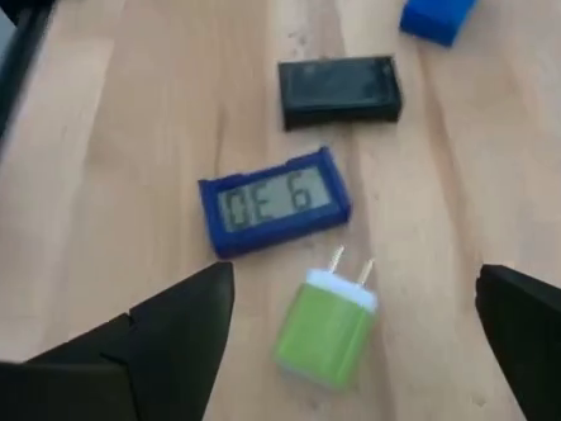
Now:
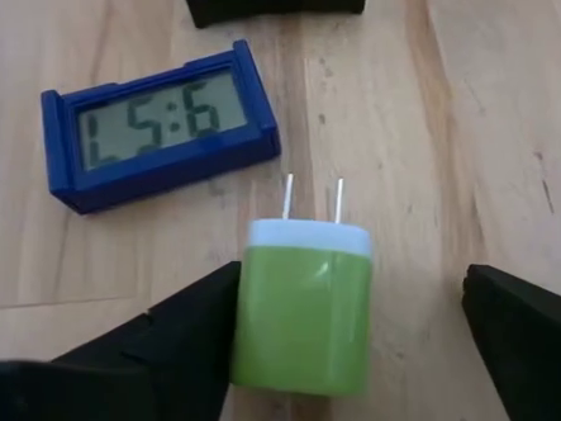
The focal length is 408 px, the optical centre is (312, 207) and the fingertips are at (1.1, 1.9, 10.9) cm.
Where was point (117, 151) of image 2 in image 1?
[246, 219]
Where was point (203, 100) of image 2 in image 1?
[300, 186]
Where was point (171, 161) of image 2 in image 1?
[282, 227]
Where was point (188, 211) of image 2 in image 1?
[290, 258]
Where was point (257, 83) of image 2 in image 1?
[338, 175]
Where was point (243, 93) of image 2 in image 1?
[327, 181]
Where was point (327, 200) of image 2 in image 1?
[380, 252]
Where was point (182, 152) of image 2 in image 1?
[289, 221]
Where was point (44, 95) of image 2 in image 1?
[200, 182]
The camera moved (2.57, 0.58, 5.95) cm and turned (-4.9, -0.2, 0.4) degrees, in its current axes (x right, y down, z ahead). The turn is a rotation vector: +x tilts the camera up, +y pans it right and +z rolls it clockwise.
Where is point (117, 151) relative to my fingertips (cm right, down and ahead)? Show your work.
In image 1: (246, 219)
Lens distortion: small
Corrected for the turn = (246, 219) rotated by (4.9, 0.2, -0.4) degrees = (247, 185)
Parallax in x = 247 − 117 = 130 px
Pixels from centre = 247 − 312 = -65 px
Depth = (focal length × move right − pixels from centre × move ahead) / parallax = (408 × 2.57 − (-65) × 5.95) / 130 = (1048.56 − (-386.75)) / 130 = 1435.31 / 130 = 11.0 cm
Right of the camera = (x − centre x) × depth / focal length = (117 − 312) × 11.0 / 408 = -5.3 cm
Down from the camera = (y − centre y) × depth / focal length = (151 − 207) × 11.0 / 408 = -1.5 cm
From the fingertips = (right, down, depth) − fingertips = (-5.3, -1.5, 11.0) − (1.1, 1.9, 10.9) = (-6.4, -3.4, 0.1) cm
Between the fingers? no
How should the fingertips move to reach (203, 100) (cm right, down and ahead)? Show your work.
In image 1: (300, 186)
Lens distortion: small
Corrected for the turn = (300, 186) rotated by (4.9, 0.2, -0.4) degrees = (301, 151)
Parallax in x = 301 − 203 = 98 px
Pixels from centre = 301 − 312 = -11 px
Depth = (focal length × move right − pixels from centre × move ahead) / parallax = (408 × 2.57 − (-11) × 5.95) / 98 = (1048.56 − (-65.45)) / 98 = 1114.01 / 98 = 11.4 cm
Right of the camera = (x − centre x) × depth / focal length = (203 − 312) × 11.4 / 408 = -3.0 cm
Down from the camera = (y − centre y) × depth / focal length = (100 − 207) × 11.4 / 408 = -3.0 cm
From the fingertips = (right, down, depth) − fingertips = (-3.0, -3.0, 11.4) − (1.1, 1.9, 10.9) = (-4.1, -4.9, 0.5) cm
Between the fingers? no
